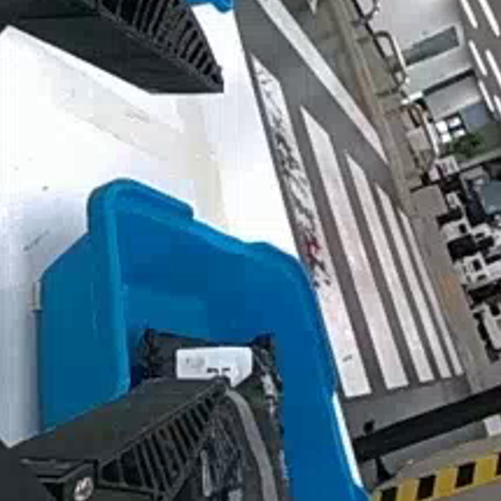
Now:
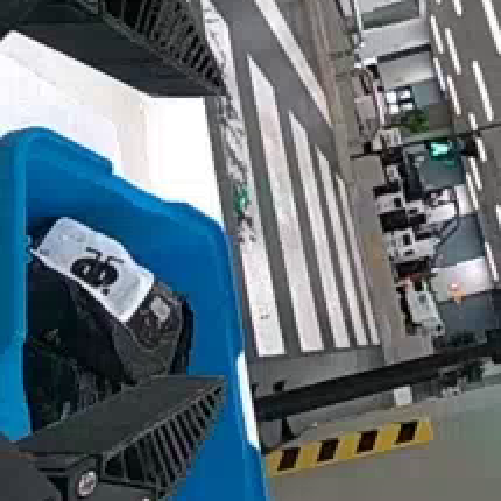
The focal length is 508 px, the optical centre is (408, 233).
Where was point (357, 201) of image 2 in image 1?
[423, 232]
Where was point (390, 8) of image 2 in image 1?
[428, 41]
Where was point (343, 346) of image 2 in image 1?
[427, 379]
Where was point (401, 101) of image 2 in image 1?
[452, 128]
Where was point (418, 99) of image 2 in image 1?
[468, 124]
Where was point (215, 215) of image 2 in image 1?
[292, 252]
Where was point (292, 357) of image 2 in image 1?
[378, 396]
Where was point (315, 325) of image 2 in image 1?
[397, 361]
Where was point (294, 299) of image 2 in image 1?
[374, 337]
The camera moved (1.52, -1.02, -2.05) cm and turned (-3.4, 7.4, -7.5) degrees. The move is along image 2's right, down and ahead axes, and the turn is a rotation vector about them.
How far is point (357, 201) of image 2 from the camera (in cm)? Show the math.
In image 1: (423, 232)
Lens distortion: small
Without the rotation = (423, 232) rotated by (3.4, -7.4, 7.5) degrees = (359, 199)
Disparity in x = 359 - 357 = 2 px, too small to triangulate
Depth by eye: about 736.4 cm
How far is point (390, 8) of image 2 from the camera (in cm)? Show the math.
In image 1: (428, 41)
Lens distortion: small
Without the rotation = (428, 41) rotated by (3.4, -7.4, 7.5) degrees = (390, 6)
Disparity in y = 6 - 8 = -2 px, too small to triangulate
Depth by eye: about 792.4 cm
